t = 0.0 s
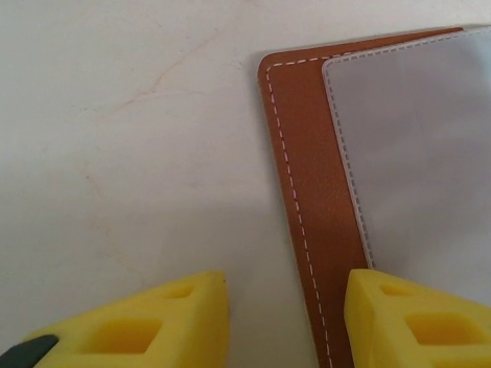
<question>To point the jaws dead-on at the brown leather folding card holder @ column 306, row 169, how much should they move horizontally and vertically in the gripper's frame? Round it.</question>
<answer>Right by 0 cm, up by 2 cm.</answer>
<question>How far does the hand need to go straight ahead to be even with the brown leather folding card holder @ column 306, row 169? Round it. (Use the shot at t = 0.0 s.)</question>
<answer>2 cm.</answer>
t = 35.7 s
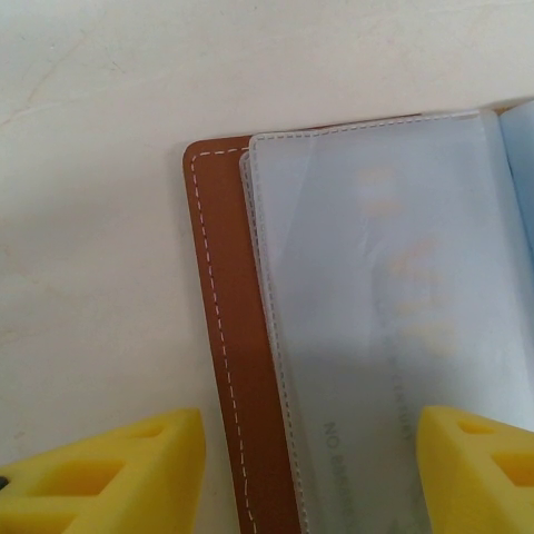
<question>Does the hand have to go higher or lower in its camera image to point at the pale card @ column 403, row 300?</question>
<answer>Up.</answer>
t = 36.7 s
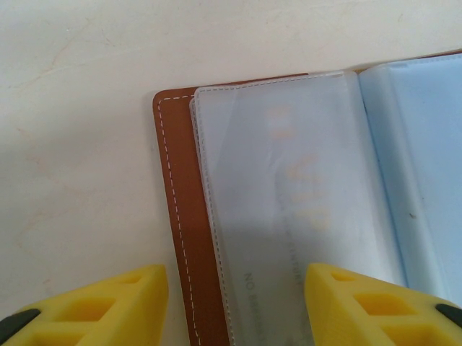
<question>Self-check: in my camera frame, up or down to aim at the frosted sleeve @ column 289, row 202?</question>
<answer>Up.</answer>
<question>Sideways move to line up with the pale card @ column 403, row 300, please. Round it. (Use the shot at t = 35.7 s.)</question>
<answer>Right by 2 cm.</answer>
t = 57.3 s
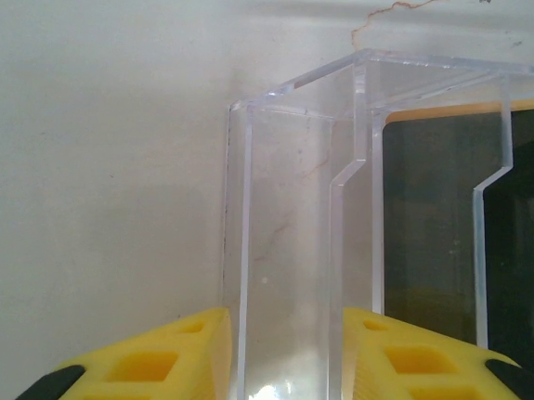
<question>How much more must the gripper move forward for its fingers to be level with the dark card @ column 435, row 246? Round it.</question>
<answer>2 cm.</answer>
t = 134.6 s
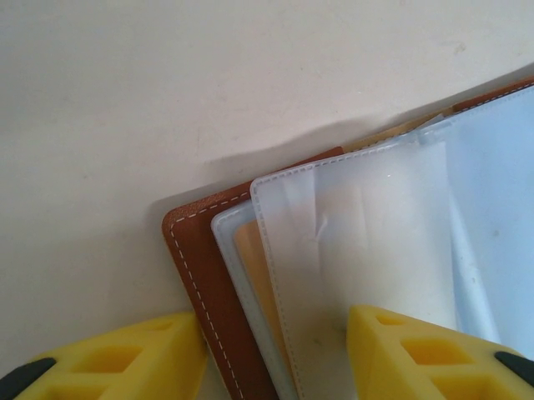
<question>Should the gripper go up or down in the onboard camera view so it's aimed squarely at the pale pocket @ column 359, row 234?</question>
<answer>Up.</answer>
